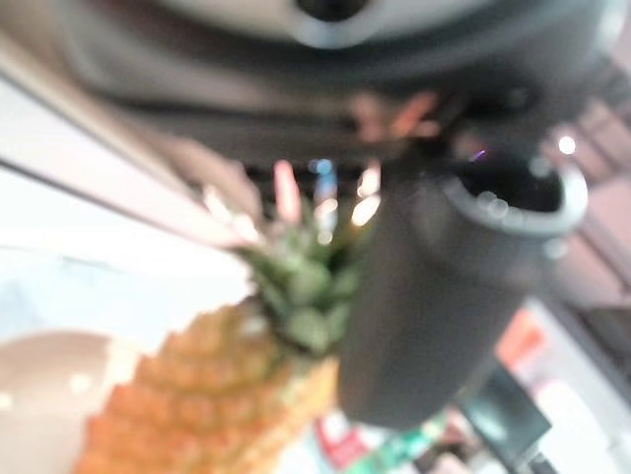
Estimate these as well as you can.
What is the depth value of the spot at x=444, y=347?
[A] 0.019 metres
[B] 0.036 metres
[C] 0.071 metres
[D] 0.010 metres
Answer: C
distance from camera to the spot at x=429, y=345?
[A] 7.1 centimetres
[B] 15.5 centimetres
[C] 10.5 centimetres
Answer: A
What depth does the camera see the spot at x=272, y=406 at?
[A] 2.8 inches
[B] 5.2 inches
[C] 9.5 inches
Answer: B
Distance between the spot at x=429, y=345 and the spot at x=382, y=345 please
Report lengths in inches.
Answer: 0.5 inches
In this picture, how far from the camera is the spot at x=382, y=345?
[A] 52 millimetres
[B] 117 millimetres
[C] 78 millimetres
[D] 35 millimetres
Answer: C
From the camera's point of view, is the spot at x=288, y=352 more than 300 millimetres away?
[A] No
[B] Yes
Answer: A
